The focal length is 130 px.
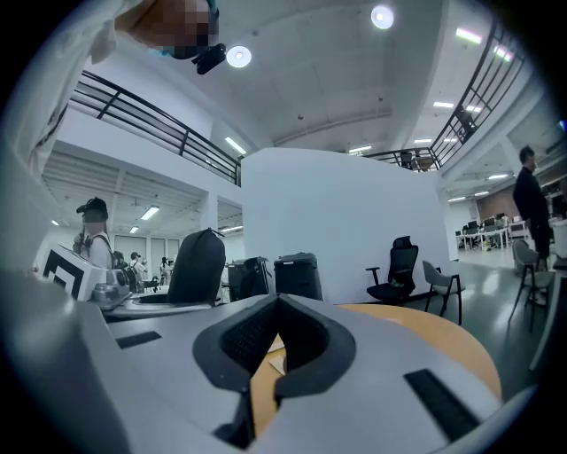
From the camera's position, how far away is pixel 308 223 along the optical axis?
7.421 ft

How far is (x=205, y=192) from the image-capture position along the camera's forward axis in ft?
7.061

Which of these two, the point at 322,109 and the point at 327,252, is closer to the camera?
the point at 327,252

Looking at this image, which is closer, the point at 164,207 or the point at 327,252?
the point at 327,252

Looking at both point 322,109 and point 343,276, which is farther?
point 322,109

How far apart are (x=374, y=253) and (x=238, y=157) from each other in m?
3.765

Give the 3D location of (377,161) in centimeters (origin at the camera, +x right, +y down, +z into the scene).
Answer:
(163.6, -112.0, 191.3)

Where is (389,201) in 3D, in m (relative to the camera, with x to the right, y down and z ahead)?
(1.691, -0.392, 1.799)

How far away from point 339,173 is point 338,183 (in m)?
0.203

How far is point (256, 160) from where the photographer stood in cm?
290.2

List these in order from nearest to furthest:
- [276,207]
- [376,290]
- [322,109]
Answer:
[376,290]
[276,207]
[322,109]

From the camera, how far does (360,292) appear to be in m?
1.813

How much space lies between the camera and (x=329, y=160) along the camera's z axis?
224.5 centimetres

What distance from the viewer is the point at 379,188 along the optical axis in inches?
73.80

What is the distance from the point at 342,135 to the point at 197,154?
5.787 meters

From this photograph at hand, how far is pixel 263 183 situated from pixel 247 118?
278.8 centimetres

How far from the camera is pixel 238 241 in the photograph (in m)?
5.091

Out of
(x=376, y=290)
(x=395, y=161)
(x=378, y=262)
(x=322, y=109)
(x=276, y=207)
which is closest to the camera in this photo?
(x=376, y=290)

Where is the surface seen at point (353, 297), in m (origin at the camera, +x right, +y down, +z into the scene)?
(1.100, 1.131, 1.839)

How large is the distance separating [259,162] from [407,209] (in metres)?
3.041

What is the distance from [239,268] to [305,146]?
237.35 inches

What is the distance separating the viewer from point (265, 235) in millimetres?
2562

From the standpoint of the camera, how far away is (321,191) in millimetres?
2237
